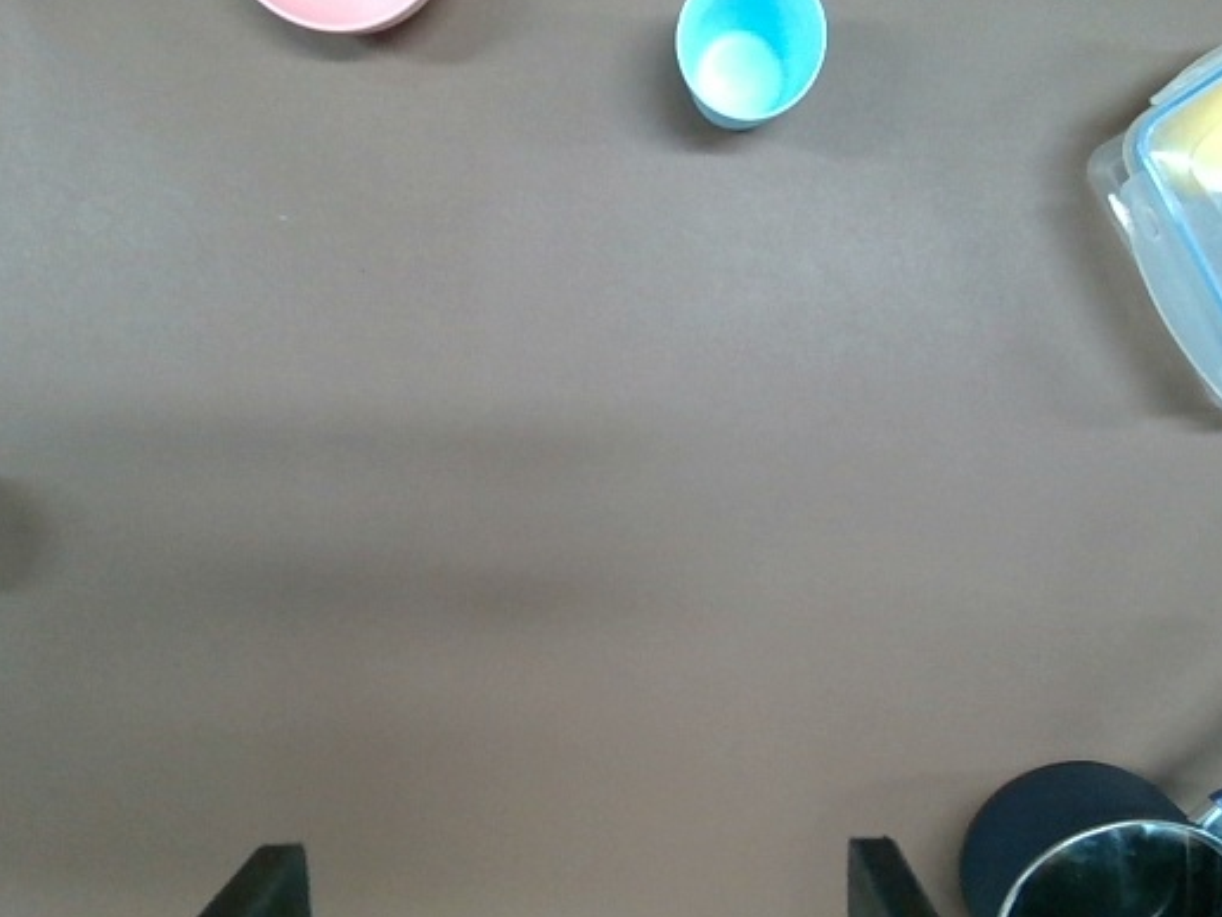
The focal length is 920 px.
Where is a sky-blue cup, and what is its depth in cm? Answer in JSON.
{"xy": [749, 39], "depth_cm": 53.1}
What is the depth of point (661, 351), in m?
0.577
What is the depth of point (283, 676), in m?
0.629
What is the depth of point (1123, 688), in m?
0.617
